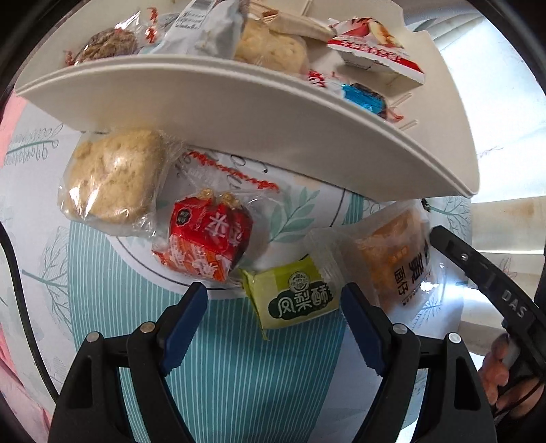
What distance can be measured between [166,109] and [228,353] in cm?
15.1

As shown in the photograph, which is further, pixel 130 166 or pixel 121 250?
pixel 121 250

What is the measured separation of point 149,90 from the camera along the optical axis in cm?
6.0

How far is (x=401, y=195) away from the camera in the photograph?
11.8 cm

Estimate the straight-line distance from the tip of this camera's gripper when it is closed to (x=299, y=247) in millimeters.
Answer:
32

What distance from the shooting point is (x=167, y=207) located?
123mm

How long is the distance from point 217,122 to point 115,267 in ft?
0.374

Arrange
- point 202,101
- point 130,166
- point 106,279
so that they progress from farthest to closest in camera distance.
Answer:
point 106,279 > point 130,166 > point 202,101

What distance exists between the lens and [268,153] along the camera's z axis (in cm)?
11.5

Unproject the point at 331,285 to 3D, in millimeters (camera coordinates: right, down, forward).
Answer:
(36, 33, 121)

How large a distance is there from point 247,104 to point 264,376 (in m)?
0.169

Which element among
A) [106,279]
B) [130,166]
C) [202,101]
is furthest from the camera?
[106,279]

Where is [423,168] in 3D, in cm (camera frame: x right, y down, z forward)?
(6.8, -2.8, 7.3)

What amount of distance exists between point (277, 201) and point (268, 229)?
0.020m

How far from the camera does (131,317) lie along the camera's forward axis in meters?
0.113

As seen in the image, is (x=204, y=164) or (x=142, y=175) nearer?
(x=142, y=175)

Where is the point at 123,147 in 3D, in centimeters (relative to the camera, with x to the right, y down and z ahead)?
(-8.2, -4.6, 8.9)

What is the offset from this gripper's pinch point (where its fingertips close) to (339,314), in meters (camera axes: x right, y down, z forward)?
(0.052, 0.029, 0.015)

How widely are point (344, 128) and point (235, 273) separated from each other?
9.6cm

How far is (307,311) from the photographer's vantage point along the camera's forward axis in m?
0.120

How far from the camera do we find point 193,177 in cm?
12.7

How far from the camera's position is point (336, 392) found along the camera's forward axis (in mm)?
142

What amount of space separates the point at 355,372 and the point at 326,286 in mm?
106

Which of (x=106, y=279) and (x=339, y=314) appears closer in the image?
(x=106, y=279)

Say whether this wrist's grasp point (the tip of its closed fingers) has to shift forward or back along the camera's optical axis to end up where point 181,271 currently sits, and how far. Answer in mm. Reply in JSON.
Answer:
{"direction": "back", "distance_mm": 23}

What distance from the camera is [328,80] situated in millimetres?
129

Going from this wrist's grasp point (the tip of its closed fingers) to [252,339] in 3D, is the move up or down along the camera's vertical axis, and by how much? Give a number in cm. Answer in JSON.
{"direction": "down", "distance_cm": 4.0}
